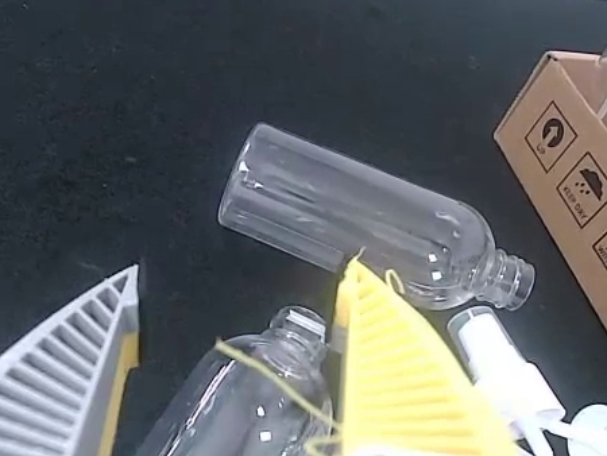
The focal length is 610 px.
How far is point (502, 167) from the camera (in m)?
0.311
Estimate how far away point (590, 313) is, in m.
0.256
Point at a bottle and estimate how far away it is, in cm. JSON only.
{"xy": [304, 198], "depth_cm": 22.8}
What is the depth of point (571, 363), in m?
0.237
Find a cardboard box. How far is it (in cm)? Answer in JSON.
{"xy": [598, 204], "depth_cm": 25.7}
